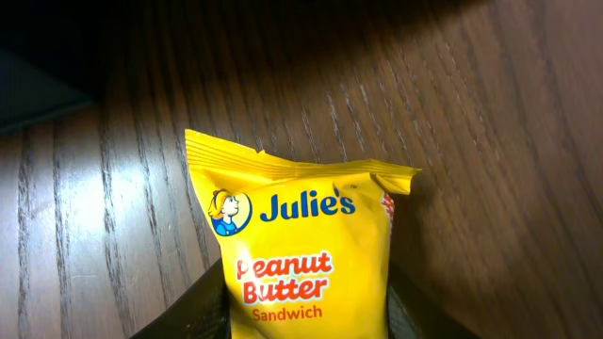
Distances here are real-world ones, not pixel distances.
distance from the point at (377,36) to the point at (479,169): 6 cm
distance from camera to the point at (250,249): 8 cm
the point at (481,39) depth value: 11 cm
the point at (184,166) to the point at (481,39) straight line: 12 cm
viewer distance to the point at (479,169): 10 cm
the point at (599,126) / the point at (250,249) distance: 12 cm
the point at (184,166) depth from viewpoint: 11 cm
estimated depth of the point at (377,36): 11 cm
